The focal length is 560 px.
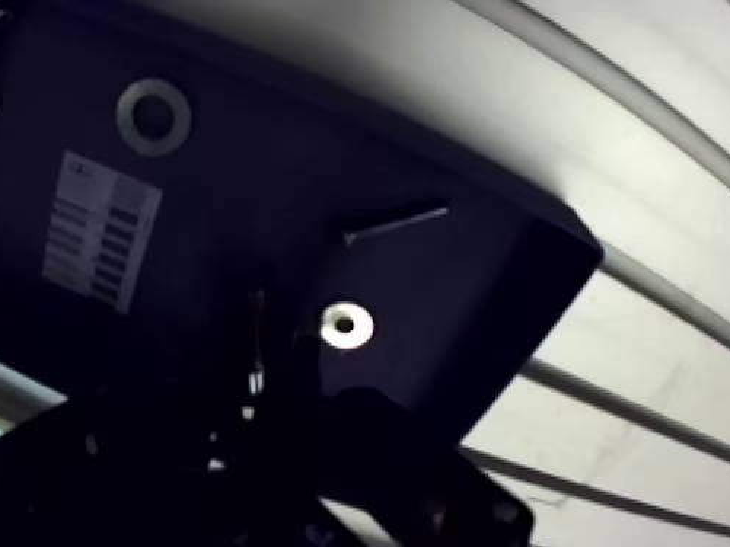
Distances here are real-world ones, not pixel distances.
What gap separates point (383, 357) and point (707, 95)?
0.456ft

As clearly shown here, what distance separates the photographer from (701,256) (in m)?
0.173

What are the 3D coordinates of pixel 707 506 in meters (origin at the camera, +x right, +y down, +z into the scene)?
(0.189, 0.127, 0.245)

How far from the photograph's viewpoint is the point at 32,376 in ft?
0.550

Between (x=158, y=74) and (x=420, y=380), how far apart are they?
13.1cm

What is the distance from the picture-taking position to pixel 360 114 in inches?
5.21

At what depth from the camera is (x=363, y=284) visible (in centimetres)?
17.5

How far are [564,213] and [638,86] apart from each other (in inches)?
1.98

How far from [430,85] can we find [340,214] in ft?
0.151

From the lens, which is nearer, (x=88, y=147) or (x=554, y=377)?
(x=88, y=147)

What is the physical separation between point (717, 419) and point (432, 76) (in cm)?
19.7

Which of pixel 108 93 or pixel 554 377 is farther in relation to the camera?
pixel 554 377

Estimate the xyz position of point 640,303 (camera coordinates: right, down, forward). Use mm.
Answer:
(99, 10, 183)

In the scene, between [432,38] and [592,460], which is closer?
[432,38]

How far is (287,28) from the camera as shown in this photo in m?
0.142

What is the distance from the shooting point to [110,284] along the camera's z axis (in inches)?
6.91

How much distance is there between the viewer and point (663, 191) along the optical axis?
0.162m

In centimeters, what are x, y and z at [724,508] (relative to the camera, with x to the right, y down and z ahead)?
(20.5, 13.2, 24.8)

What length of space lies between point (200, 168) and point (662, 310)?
166 millimetres

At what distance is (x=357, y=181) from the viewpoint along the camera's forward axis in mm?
158

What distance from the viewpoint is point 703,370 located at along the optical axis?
198mm
